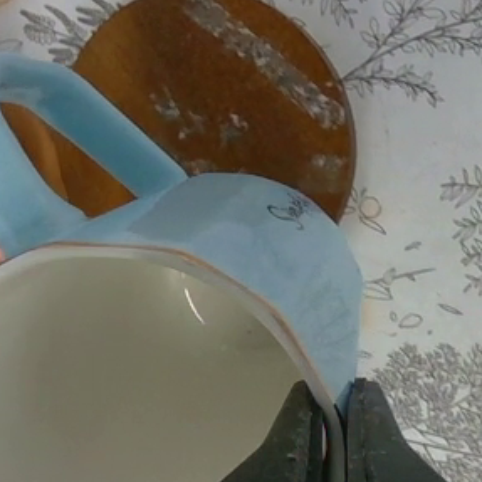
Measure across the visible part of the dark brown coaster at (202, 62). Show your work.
True size: about 9.8 cm
Edges: (136, 2), (348, 195)
Apparent size = sqrt((348 - 136)^2 + (195 - 2)^2) = 287 px
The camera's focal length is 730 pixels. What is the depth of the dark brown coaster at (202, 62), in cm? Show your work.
Depth = focal length * true size / apparent size = 730 * 9.8 / 287 = 24.9 cm
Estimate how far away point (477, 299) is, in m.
0.260
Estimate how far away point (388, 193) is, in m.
0.257
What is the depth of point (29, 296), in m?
0.147
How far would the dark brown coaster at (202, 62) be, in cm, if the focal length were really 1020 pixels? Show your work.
Depth = focal length * true size / apparent size = 1020 * 9.8 / 287 = 34.8 cm
